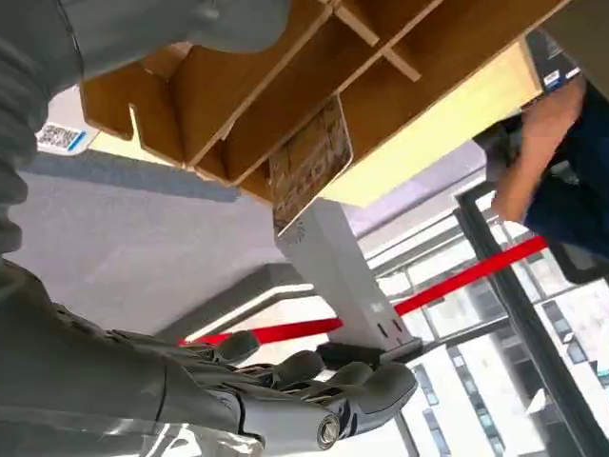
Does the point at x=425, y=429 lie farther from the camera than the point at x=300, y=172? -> Yes
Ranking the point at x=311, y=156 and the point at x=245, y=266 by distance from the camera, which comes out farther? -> The point at x=245, y=266
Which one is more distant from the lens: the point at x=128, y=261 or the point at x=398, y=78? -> The point at x=128, y=261
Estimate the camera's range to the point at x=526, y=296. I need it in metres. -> 3.10 meters
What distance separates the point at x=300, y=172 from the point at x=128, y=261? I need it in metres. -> 2.78 meters
